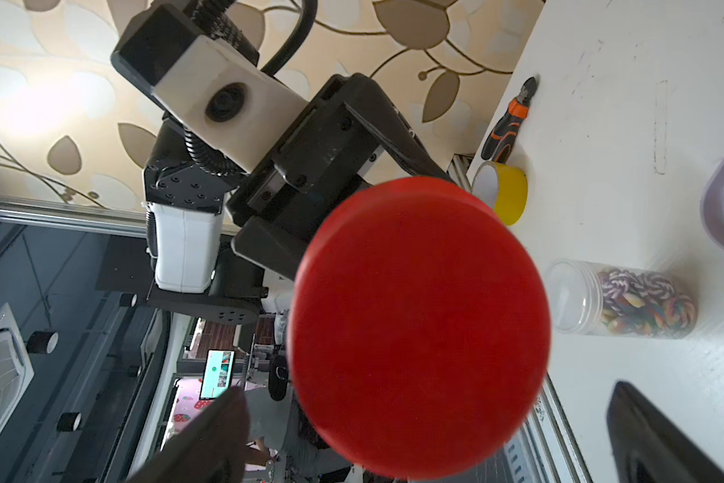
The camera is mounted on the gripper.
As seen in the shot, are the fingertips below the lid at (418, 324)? yes
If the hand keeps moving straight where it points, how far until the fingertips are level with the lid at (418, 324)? roughly 1.1 cm
